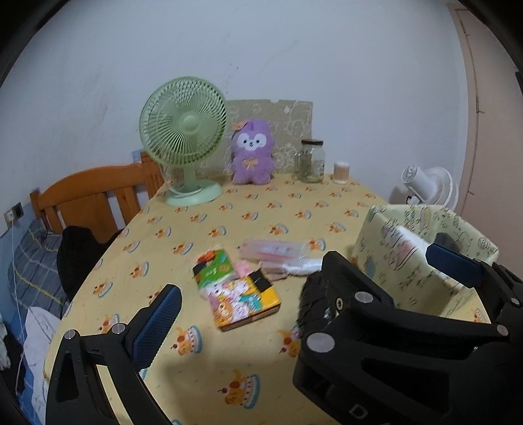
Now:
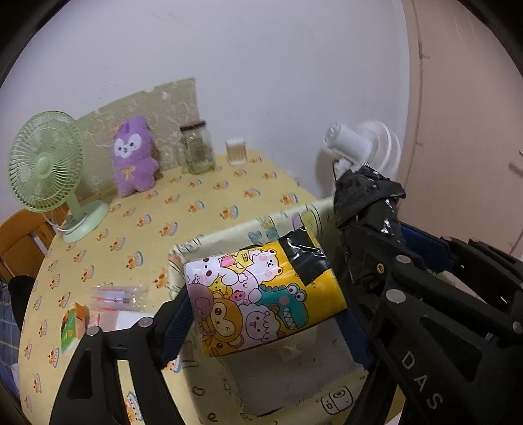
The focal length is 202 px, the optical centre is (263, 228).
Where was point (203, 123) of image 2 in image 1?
[322, 142]
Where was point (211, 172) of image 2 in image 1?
[320, 184]
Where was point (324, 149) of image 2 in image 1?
[398, 187]
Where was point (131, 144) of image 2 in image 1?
[257, 141]
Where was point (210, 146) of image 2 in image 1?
[323, 163]
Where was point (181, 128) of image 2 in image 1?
[303, 141]
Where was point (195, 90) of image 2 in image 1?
[312, 113]
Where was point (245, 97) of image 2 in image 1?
[348, 130]
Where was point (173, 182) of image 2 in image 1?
[287, 183]
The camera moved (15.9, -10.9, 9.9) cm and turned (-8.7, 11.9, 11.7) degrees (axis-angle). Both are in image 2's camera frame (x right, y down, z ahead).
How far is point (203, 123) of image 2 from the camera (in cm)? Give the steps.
Same point in image 1: (322, 142)
Lens distortion: too large to triangulate
Depth by eye: about 46.2 cm
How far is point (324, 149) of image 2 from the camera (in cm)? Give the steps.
Same point in image 1: (398, 187)
Lens distortion: too large to triangulate
Depth by eye: about 78.0 cm
